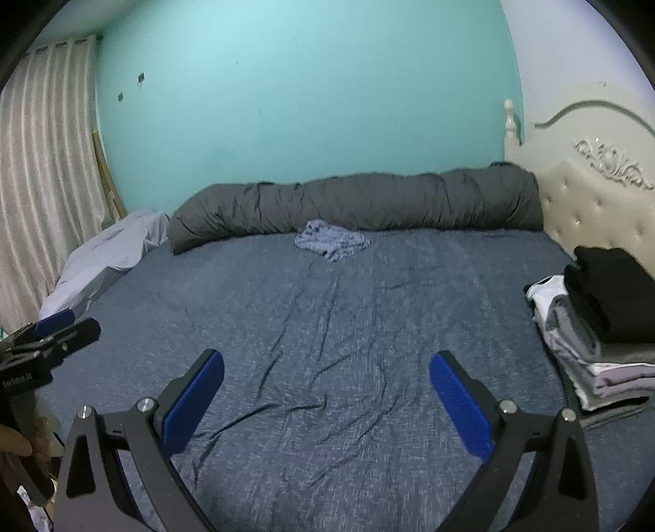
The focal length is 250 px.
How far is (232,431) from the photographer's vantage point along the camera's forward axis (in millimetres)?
386

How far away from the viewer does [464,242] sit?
0.809 meters

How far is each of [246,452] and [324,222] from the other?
0.847 m

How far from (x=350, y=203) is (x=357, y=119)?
0.485m

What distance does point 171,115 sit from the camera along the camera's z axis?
1096 mm

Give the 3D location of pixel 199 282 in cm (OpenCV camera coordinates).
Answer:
(-46.3, 0.6, 83.3)

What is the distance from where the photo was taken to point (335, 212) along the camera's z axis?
98.7 centimetres

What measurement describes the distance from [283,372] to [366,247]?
1.813 feet

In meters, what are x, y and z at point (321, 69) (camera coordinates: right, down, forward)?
(-0.028, -1.038, 0.912)

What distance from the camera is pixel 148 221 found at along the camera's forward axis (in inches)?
48.83

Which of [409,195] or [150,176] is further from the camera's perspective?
[150,176]

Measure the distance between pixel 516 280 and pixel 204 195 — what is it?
1332 millimetres

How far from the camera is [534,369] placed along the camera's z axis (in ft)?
1.171

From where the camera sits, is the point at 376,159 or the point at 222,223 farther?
the point at 376,159

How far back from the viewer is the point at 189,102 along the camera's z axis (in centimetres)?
104.7

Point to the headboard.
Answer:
[593, 221]

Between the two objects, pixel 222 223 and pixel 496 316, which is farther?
pixel 222 223

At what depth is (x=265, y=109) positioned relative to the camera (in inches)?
41.97
